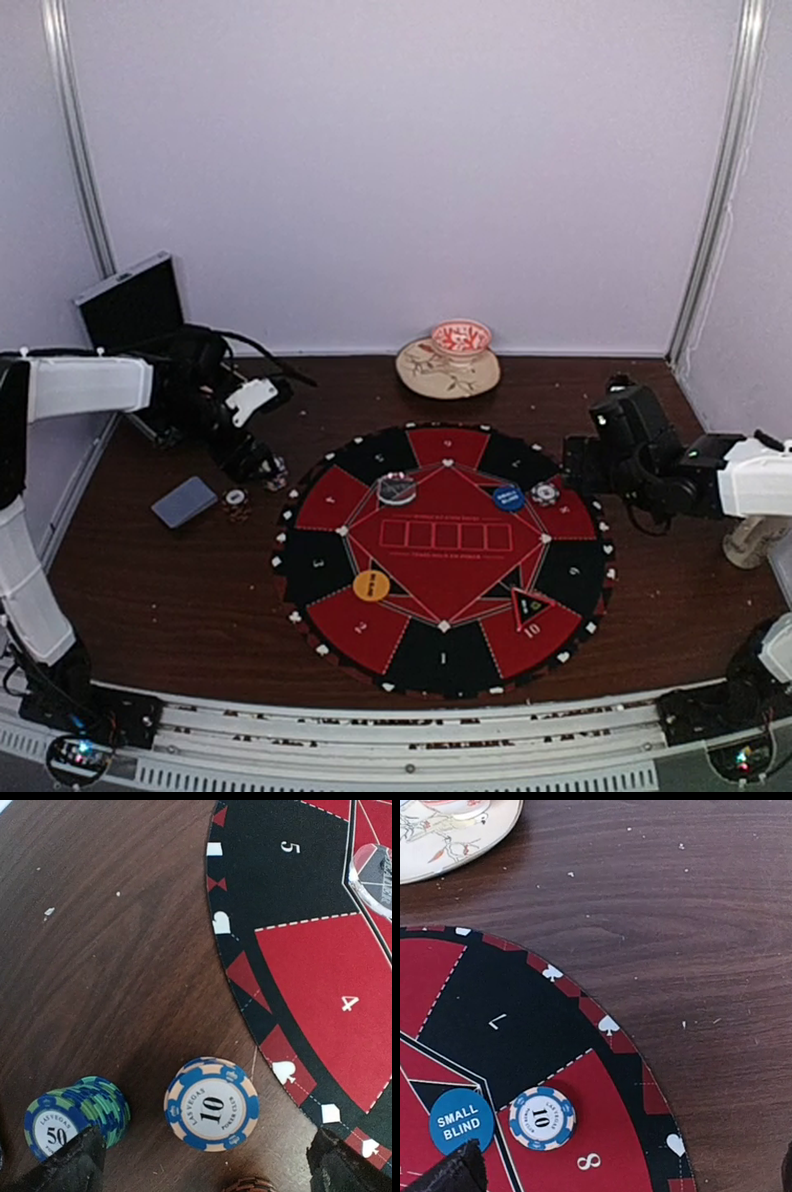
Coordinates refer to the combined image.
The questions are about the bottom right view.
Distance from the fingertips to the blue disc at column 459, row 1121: 0.162 m.
